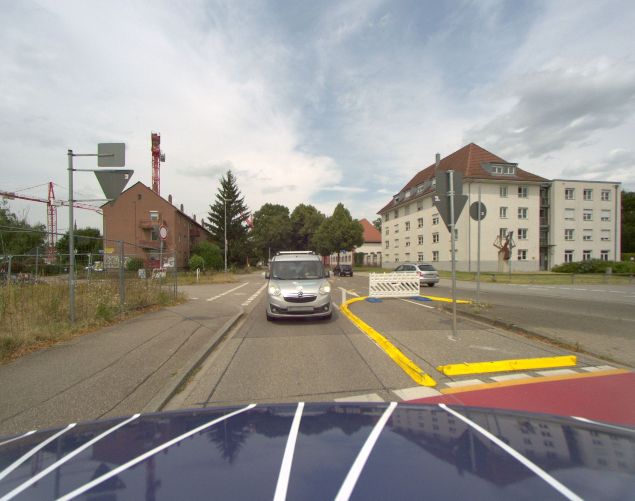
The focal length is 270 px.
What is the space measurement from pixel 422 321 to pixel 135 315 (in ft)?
25.9

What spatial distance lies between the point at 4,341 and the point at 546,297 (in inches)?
707

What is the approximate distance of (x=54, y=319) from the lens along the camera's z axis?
5.12 meters

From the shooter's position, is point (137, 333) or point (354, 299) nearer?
point (137, 333)

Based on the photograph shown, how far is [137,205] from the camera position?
3734cm

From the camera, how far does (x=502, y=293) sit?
14.9 metres

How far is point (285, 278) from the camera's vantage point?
28.7ft

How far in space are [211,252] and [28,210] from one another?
3482 cm

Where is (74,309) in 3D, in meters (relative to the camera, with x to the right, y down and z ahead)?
(-5.21, 1.27, 5.48)

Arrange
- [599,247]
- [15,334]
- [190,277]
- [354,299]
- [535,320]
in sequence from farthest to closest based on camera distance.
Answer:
[599,247]
[190,277]
[354,299]
[535,320]
[15,334]

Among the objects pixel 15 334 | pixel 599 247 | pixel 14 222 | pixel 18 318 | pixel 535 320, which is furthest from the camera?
pixel 14 222

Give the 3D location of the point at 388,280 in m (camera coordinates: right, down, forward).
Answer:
(2.79, 1.24, 11.12)

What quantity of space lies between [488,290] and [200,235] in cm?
4688

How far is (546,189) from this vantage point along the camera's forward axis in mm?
39343

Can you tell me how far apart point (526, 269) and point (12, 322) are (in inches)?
1802

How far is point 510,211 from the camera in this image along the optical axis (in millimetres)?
36595

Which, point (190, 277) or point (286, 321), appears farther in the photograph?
point (190, 277)

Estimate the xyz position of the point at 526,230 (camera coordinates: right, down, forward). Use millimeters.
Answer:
(27195, -2587, 37847)

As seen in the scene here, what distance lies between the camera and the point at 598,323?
6.81 metres

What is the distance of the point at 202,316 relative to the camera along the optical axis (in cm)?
780

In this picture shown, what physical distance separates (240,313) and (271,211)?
65843mm

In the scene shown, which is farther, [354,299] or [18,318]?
[354,299]

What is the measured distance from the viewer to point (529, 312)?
904 cm
